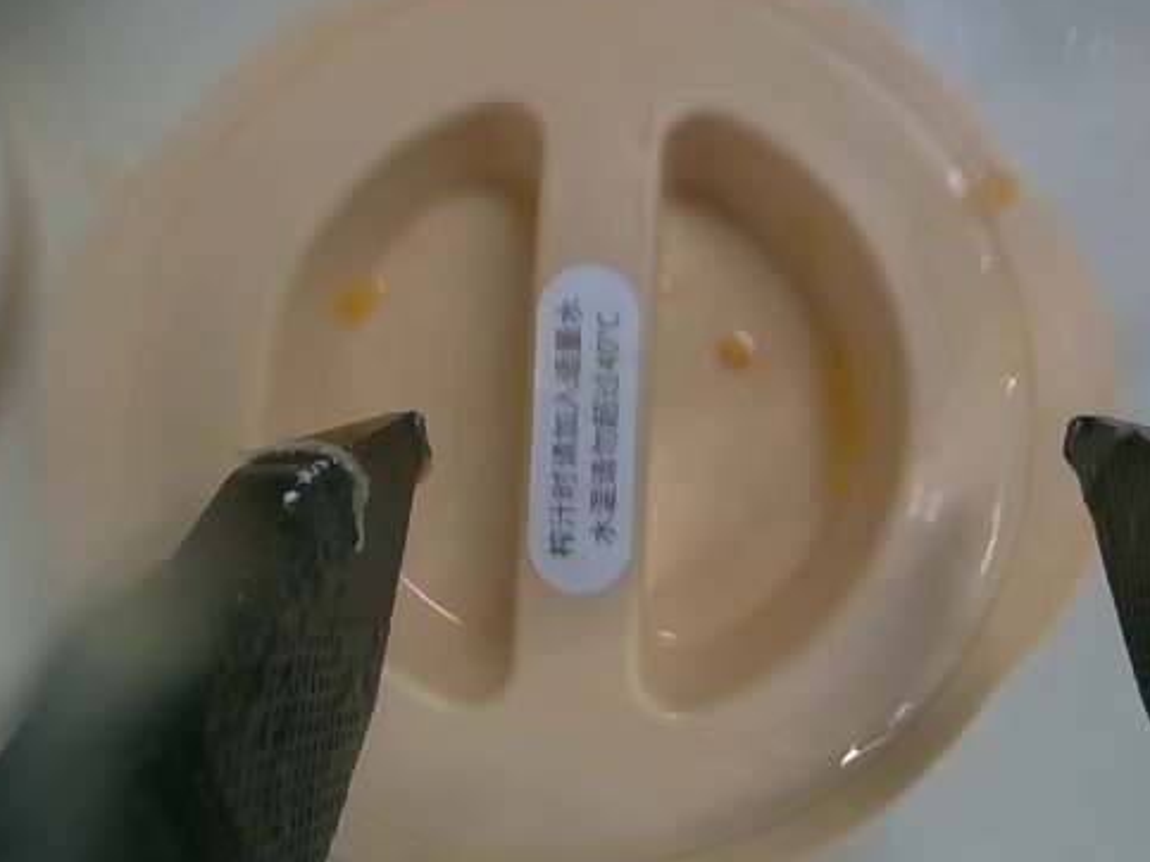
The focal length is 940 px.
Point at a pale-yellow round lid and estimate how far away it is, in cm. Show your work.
Location: (584, 415)
Edges: (257, 60), (916, 761)
Size in the image = √((916 − 257)² + (761 − 60)²) = 962 px
Real size ≈ 12.0 cm
Depth = focal length × real size / size in the image = 940 × 12.0 / 962 = 11.7 cm
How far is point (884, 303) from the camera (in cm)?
11.9
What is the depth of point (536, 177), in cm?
12.0
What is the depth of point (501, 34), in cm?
12.0
